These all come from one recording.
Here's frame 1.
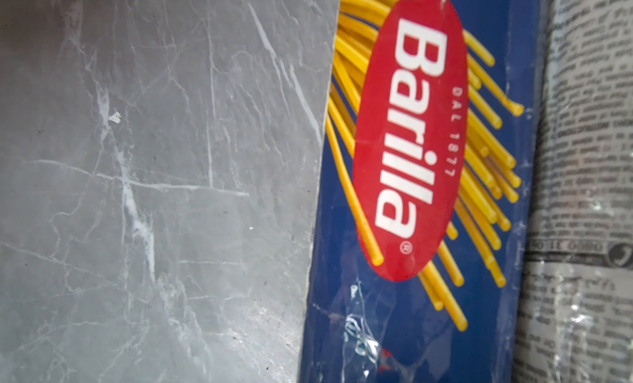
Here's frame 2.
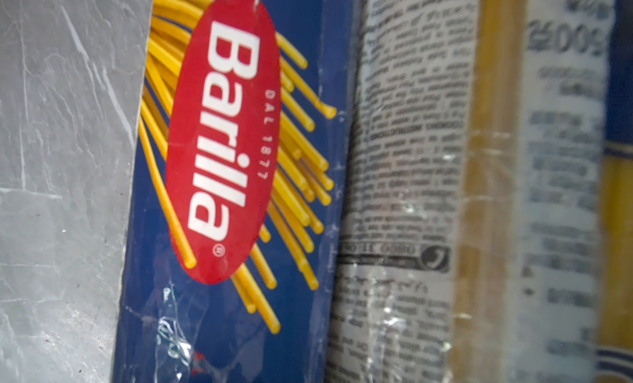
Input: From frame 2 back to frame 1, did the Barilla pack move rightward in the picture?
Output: yes
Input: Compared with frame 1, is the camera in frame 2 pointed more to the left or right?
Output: right
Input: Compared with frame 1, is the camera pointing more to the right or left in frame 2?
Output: right
